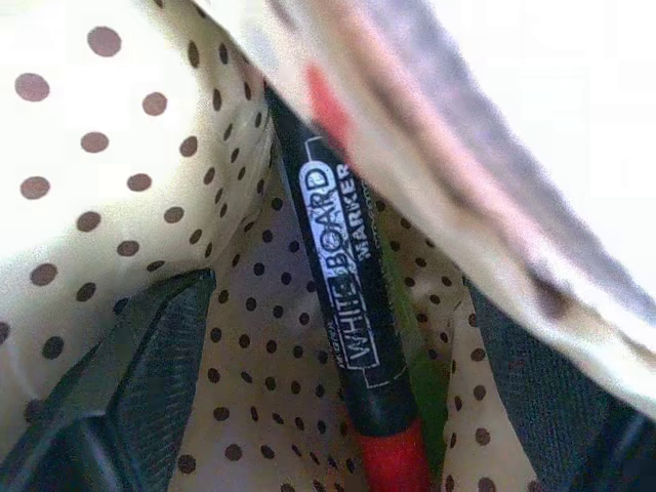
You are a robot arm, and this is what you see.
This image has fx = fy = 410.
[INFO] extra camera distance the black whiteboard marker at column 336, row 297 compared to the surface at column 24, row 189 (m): 0.040
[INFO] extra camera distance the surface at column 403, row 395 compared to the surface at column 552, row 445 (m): 0.047
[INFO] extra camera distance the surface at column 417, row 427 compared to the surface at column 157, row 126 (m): 0.042
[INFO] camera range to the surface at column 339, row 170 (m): 0.096
